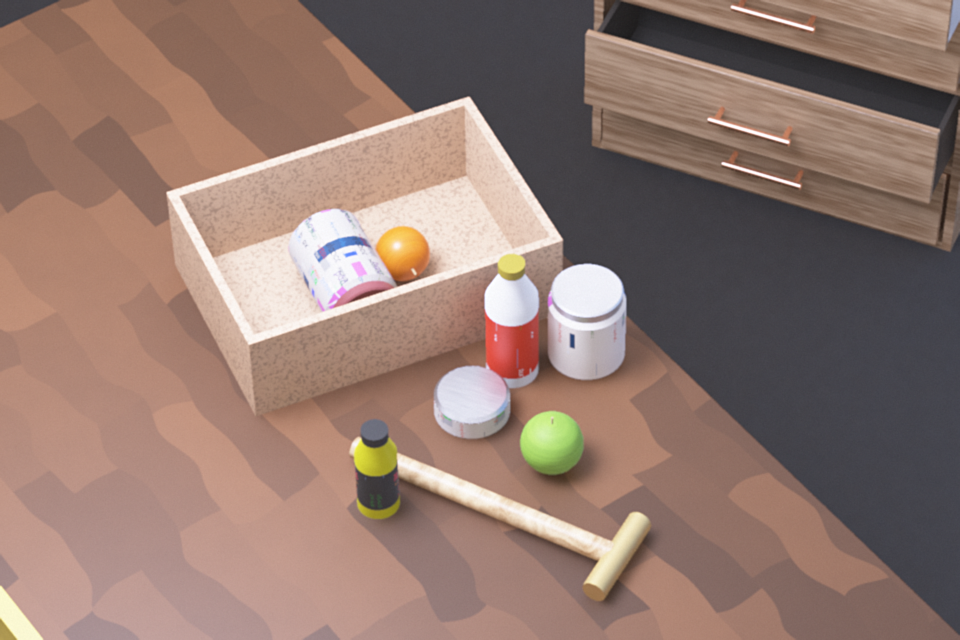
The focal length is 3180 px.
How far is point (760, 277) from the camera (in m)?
4.812
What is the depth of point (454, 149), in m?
3.786
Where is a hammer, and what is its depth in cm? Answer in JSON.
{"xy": [536, 522], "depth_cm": 343.4}
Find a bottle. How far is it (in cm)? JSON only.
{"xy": [376, 471], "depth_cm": 341.1}
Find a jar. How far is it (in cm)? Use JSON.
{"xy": [586, 322], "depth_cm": 353.2}
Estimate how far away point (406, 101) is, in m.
5.087
